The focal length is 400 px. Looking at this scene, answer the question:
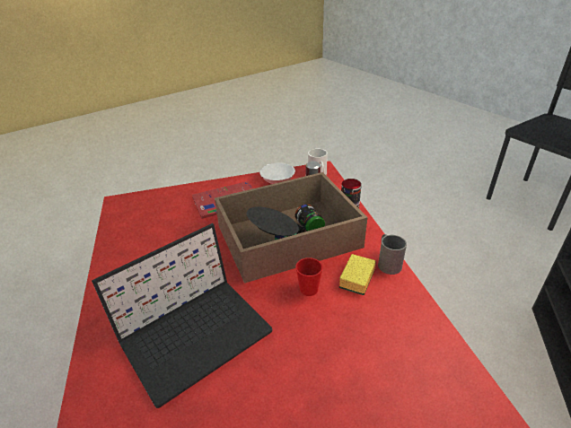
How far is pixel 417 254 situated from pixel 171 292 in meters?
1.539

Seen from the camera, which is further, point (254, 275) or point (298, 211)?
point (298, 211)

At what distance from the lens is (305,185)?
1448mm

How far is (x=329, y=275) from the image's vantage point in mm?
1208

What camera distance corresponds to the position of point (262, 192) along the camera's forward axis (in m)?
1.393

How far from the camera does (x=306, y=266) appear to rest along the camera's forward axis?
114.9cm

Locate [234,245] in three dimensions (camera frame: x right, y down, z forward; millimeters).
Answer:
(-150, 93, 1184)

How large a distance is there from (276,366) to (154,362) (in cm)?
29.5

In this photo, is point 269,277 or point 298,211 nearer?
point 269,277

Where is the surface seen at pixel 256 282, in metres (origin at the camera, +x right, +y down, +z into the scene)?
(-0.086, 0.201, 1.189)

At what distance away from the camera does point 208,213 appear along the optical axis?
1461 millimetres

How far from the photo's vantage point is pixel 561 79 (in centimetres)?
239.5

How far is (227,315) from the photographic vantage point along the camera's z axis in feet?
3.522

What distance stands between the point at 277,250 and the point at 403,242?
14.30 inches

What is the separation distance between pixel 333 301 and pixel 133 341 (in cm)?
53.9

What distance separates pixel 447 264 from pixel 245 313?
1.432 metres

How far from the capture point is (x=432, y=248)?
7.398 feet

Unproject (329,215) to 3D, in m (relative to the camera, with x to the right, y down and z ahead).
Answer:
(0.156, 0.007, 1.442)

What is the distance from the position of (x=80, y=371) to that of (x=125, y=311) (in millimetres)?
173

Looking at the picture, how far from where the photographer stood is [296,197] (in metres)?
1.464
